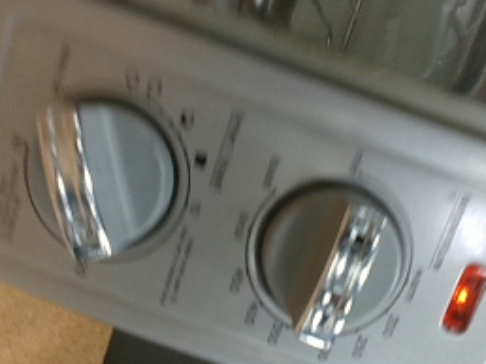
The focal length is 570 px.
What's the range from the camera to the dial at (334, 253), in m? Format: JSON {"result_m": 0.128}
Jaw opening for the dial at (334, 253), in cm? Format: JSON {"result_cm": 3.9}
